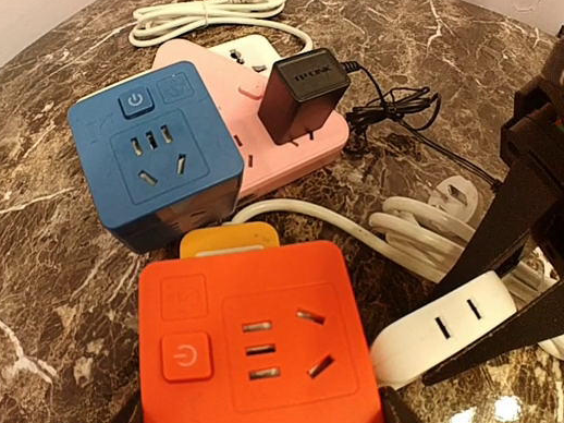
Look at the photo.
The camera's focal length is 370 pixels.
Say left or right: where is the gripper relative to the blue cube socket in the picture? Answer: right
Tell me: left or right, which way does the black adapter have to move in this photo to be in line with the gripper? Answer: left
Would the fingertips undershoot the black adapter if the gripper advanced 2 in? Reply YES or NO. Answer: YES
